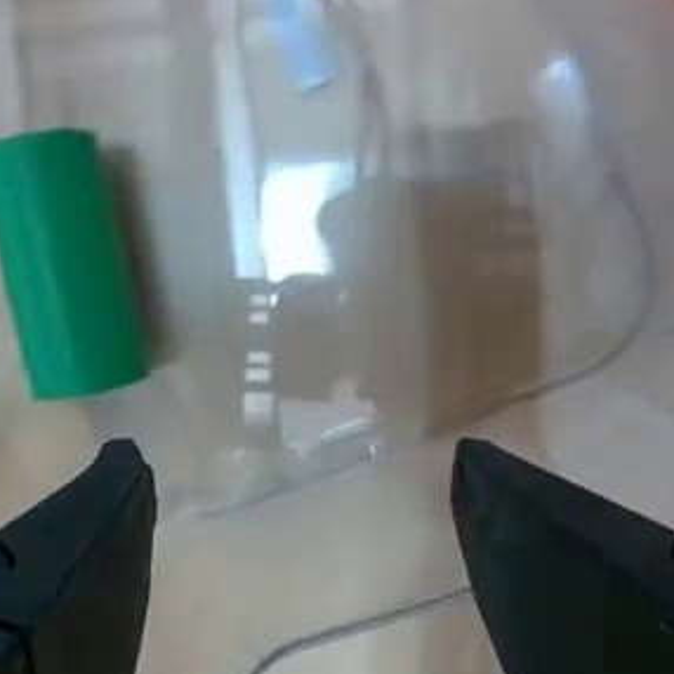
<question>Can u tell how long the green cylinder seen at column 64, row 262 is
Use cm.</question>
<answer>6.2 centimeters</answer>
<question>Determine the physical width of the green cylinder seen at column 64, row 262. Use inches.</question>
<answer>1.2 inches</answer>
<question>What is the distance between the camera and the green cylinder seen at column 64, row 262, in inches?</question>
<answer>6.9 inches</answer>
